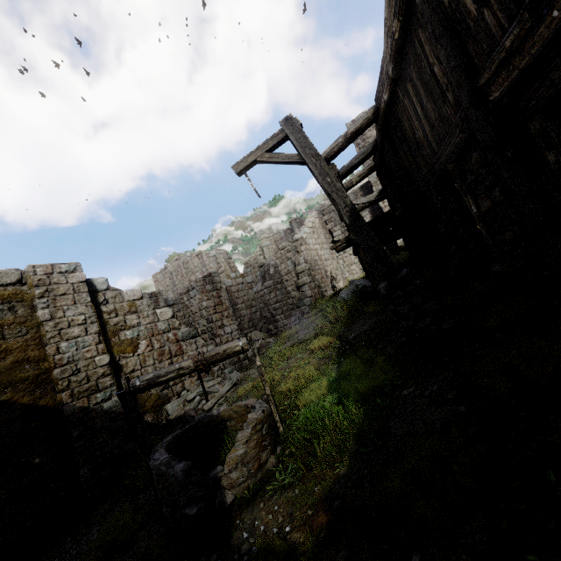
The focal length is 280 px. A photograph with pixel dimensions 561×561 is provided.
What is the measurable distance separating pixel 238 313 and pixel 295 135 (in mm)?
16296

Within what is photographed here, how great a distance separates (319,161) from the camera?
5125 millimetres

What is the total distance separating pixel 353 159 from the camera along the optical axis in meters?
11.0

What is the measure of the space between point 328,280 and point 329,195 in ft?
55.6

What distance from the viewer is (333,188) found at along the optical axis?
506 centimetres

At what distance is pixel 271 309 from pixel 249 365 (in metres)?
4.27

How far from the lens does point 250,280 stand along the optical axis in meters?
22.5

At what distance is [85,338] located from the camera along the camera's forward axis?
8.26 meters

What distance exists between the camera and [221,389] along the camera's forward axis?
971 centimetres

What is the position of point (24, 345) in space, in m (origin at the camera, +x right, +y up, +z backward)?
(-6.79, -1.73, -7.43)

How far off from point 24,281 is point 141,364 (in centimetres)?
408

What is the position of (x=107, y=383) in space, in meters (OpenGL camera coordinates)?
(-5.11, -3.04, -8.27)

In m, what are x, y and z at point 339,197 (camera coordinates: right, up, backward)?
(1.06, 1.49, -5.03)

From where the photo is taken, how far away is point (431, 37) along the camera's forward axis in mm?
4113

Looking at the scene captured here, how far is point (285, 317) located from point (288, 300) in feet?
3.90

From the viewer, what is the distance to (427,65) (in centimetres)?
484

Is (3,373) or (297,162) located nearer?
(297,162)

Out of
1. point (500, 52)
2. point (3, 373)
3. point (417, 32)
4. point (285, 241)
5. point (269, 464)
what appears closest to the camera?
point (500, 52)

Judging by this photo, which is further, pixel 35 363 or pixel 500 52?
pixel 35 363

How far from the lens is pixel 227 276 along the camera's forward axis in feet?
84.5

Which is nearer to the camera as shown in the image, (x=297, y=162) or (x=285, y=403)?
(x=297, y=162)

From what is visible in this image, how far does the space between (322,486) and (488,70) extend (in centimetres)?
521

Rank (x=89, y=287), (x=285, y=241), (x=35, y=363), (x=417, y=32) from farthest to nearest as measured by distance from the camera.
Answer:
(x=285, y=241) > (x=89, y=287) > (x=35, y=363) > (x=417, y=32)
